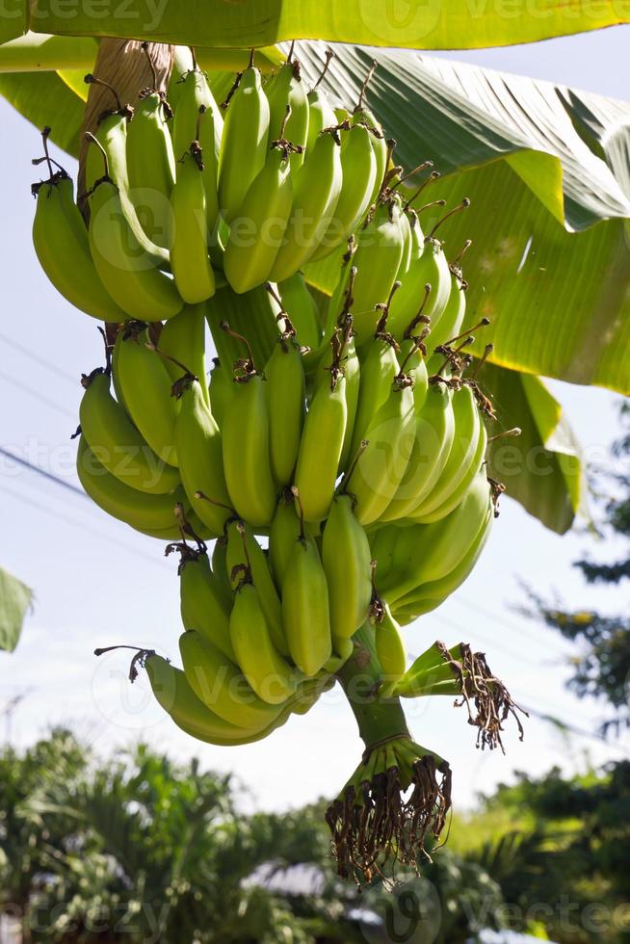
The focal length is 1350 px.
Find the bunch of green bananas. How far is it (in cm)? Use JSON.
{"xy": [281, 418], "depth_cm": 101.8}
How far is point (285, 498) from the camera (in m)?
1.017
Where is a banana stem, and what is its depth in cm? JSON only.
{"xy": [366, 694], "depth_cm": 100.6}
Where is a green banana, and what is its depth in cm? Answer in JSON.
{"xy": [322, 439], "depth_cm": 99.3}
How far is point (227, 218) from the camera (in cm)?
106.6
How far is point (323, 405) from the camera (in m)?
0.992
